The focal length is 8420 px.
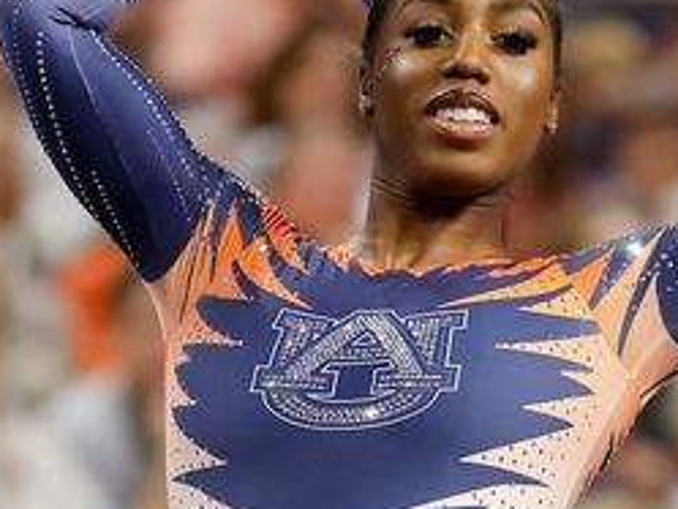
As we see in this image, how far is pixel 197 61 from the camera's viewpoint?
63.9 feet

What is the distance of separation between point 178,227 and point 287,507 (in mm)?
476

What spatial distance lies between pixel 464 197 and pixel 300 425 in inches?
15.3

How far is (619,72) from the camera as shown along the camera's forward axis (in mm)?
20180

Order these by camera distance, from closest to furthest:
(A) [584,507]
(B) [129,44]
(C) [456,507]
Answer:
(C) [456,507]
(A) [584,507]
(B) [129,44]

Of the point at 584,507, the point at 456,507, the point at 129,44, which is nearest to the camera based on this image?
the point at 456,507

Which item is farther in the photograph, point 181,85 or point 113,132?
point 181,85

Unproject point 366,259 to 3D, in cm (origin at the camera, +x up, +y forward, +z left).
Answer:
(-1, 838, -3)

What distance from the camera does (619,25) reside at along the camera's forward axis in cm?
2214

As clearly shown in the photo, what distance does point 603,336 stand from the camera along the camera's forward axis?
26.7 ft

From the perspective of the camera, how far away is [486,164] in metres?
8.19

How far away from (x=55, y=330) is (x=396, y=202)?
9496 millimetres

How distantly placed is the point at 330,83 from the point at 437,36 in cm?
1056

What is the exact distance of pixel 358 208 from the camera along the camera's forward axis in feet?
58.8

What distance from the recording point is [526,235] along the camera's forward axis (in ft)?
60.2

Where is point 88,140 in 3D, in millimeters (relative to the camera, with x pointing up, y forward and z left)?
(112, 8254, 246)

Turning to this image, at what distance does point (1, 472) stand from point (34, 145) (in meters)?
2.45

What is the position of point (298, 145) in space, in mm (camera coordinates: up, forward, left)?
(230, 17753, 86)

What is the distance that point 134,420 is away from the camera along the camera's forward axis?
662 inches

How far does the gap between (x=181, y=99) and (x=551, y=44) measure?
11.1 m

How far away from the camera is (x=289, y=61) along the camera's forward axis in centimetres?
1896

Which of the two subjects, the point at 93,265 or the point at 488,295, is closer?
the point at 488,295

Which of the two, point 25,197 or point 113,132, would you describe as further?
point 25,197
